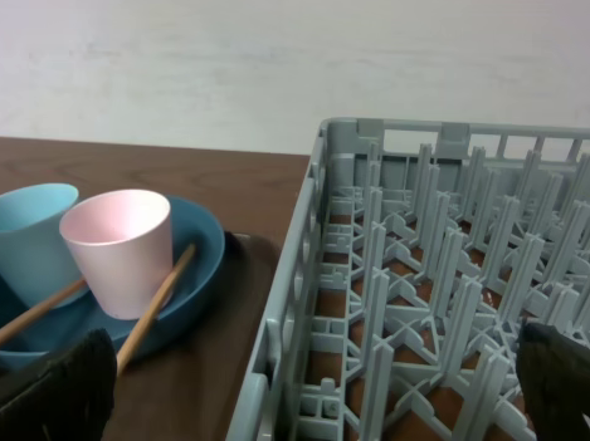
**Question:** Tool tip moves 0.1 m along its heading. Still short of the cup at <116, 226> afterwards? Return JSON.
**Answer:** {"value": true}

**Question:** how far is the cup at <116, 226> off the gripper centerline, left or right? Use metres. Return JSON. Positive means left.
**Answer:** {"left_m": 0.153}

